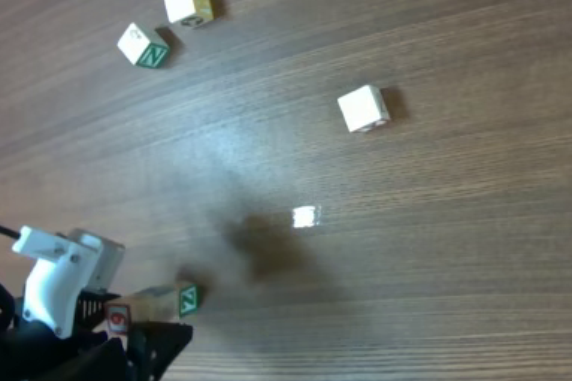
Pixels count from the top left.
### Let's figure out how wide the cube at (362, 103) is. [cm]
approx. 3.5 cm

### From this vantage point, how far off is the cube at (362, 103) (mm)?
approx. 404 mm

